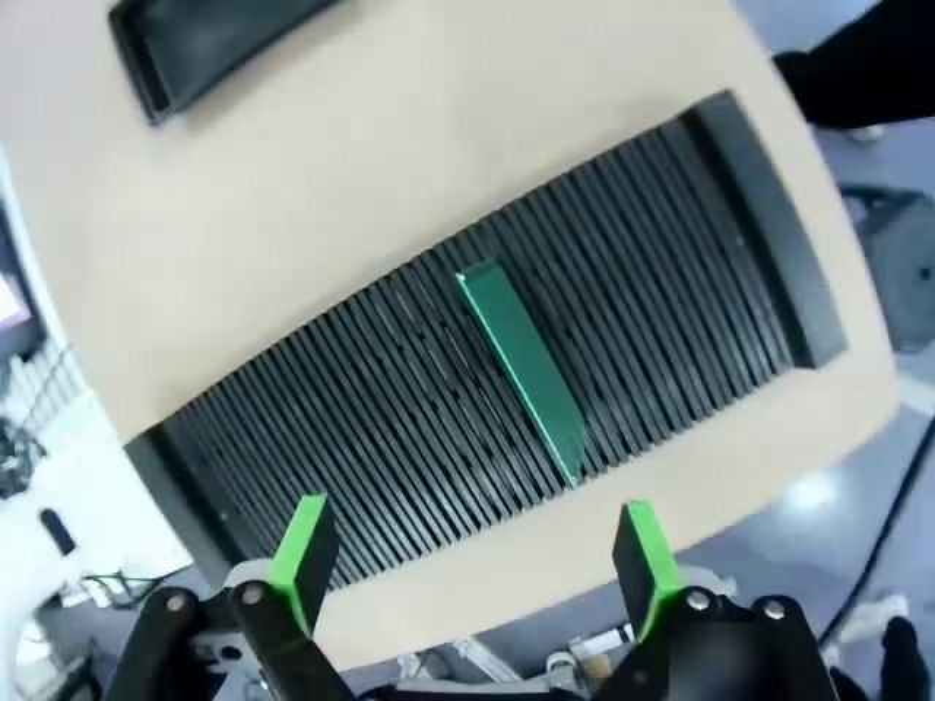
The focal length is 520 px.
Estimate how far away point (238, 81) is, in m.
0.317
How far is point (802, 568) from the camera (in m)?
1.312
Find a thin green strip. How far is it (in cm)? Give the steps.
Pixel: (522, 370)
Endpoints: (474, 264), (582, 463)
Apparent size = √((582 − 474)² + (463 − 264)²) = 226 px
Physical size ≈ 12.5 cm
Distance from the camera = focal length × physical size ÷ apparent size = 520 × 12.5 ÷ 226 = 28.8 cm
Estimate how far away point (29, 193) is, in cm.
34.5
